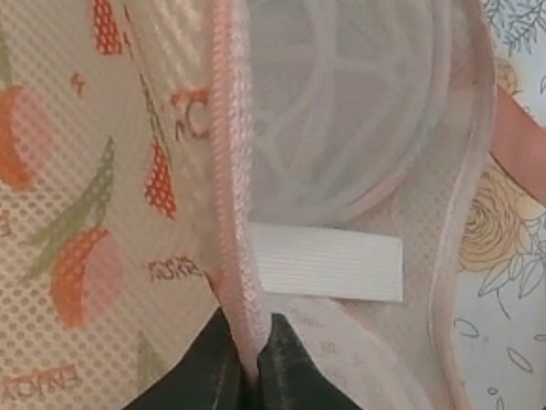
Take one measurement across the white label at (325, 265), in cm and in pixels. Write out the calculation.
Actual span: about 2.3 cm
Opposite edges: (324, 298), (327, 230)
Apparent span = sqrt((327 - 324)^2 + (298 - 230)^2) = 68 px
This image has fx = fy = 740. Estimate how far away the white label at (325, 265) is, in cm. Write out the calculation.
Depth = focal length * actual span / apparent span = 740 * 2.3 / 68 = 25.0 cm
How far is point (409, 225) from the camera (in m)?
0.256
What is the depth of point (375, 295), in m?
0.254
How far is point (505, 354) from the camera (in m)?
0.274
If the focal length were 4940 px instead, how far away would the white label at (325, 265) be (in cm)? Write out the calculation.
Depth = focal length * actual span / apparent span = 4940 * 2.3 / 68 = 167.1 cm
